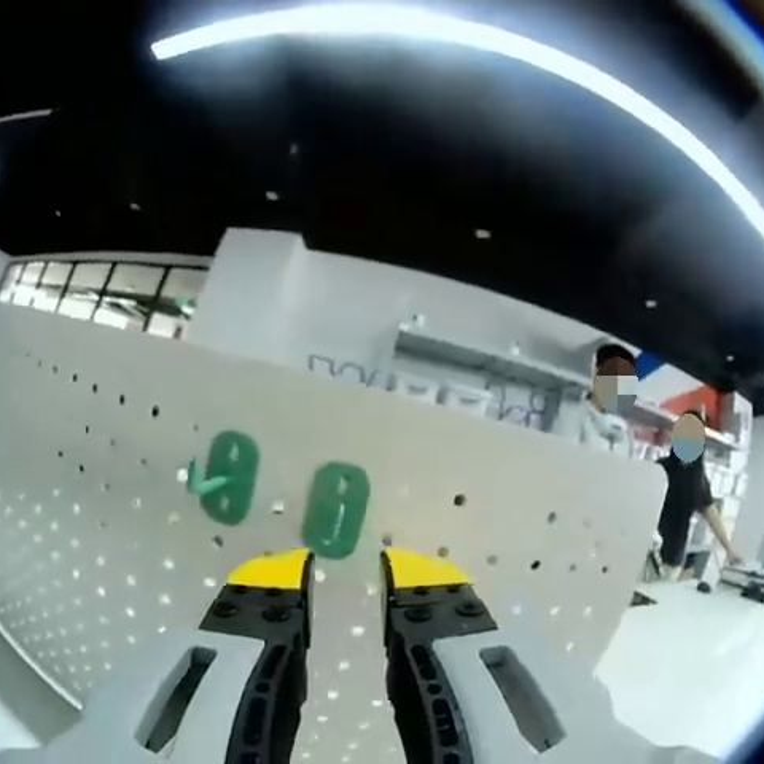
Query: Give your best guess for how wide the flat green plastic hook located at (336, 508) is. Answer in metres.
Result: It's about 0.026 m across.
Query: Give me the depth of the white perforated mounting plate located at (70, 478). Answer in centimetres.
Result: 15.7 cm or so.
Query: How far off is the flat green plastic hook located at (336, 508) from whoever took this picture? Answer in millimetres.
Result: About 144 mm from the camera.
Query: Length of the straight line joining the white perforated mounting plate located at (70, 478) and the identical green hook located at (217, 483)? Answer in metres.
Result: Best guess: 0.116 m.
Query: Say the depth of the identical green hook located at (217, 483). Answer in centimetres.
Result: 14.6 cm from the camera.
